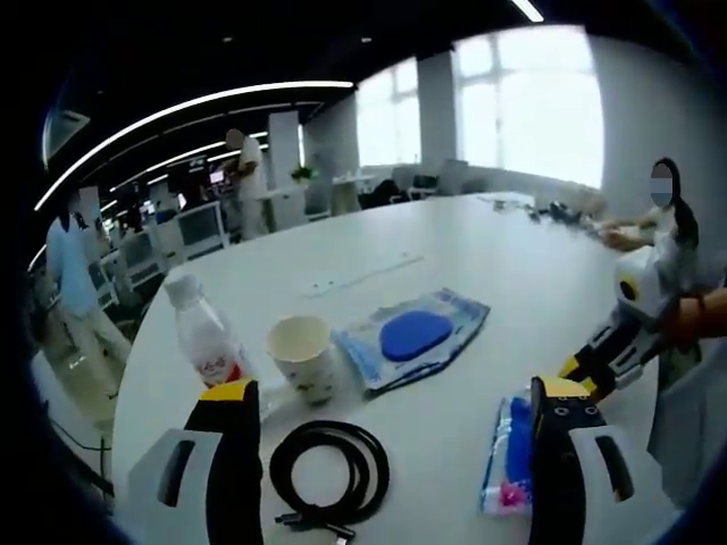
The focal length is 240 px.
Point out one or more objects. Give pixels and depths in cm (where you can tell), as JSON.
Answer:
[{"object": "coiled black cable", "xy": [329, 468]}, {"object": "round white table", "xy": [489, 262], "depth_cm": 53.8}, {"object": "paper cup", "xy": [302, 357]}, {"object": "small water bottle", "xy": [205, 338]}]

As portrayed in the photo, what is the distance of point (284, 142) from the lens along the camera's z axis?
4386 mm

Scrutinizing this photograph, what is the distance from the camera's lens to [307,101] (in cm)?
409.0

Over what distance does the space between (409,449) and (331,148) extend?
5.72m

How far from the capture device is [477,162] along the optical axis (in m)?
2.42

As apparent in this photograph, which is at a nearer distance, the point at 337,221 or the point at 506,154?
the point at 337,221

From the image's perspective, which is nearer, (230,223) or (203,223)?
(203,223)

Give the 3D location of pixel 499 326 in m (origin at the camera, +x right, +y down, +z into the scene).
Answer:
(0.170, 0.071, 0.337)

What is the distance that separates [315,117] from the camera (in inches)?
198.03

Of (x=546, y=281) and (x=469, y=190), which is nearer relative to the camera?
(x=546, y=281)

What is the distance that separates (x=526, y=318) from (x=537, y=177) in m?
2.27

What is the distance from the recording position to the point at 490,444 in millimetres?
178

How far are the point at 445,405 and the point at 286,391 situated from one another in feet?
0.61

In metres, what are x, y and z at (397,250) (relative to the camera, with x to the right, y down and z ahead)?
(0.024, -0.077, 0.629)

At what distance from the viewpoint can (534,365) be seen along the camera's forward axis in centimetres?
25.9

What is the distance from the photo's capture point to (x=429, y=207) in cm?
110.5

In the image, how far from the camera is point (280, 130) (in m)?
4.22

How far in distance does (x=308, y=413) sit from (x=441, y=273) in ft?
1.24
